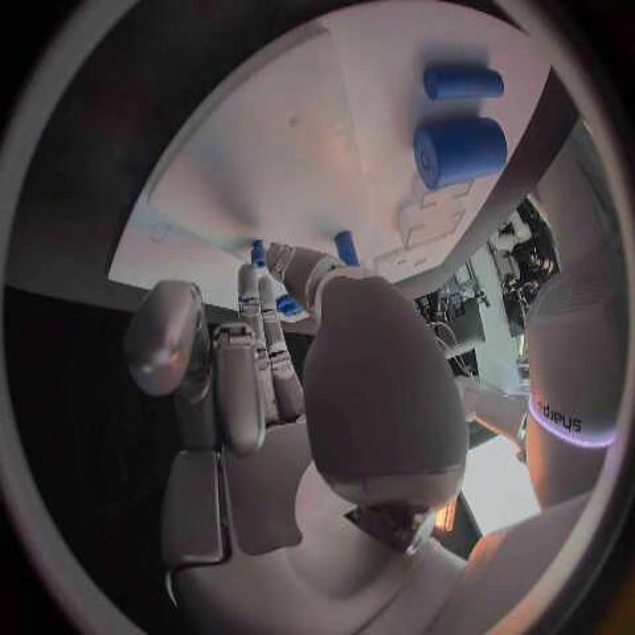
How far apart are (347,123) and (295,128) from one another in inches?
1.09

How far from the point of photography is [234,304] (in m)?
0.256

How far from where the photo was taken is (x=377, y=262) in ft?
0.790

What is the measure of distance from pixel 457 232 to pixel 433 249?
4.6cm

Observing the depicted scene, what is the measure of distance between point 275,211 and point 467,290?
70.35 inches

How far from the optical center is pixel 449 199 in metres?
0.123

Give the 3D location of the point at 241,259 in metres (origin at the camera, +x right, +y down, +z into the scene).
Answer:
(-0.069, -0.043, 0.159)

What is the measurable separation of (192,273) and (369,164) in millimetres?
174

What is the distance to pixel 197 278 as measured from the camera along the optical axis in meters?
0.164

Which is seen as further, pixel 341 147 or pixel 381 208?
pixel 381 208

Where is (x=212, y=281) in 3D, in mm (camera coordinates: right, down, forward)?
(-114, -32, 180)

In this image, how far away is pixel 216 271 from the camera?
0.545ft

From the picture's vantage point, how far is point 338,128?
76 mm

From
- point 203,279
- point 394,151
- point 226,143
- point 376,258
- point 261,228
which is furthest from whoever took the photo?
point 376,258

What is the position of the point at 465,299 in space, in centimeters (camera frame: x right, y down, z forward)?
(136.1, -12.3, 126.7)

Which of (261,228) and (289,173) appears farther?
(261,228)

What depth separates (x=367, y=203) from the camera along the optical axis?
0.133 m

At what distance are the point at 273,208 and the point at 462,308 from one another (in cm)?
177.5

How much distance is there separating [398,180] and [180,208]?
6.19 inches

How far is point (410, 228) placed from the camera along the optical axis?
0.492 ft

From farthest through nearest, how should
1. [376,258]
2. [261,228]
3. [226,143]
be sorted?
[376,258] → [261,228] → [226,143]

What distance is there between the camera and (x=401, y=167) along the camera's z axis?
0.104 meters

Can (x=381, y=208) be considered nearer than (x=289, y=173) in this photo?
No
